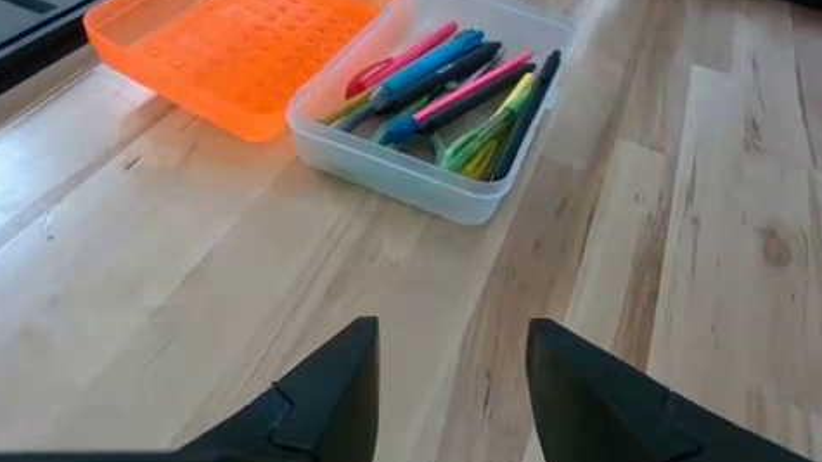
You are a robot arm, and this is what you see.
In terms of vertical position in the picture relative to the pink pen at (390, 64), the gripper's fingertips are further down.
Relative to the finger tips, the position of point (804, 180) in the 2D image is higher.
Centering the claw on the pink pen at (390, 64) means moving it 3 centimetres to the left and 4 centimetres up.
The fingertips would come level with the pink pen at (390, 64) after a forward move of 31 centimetres.
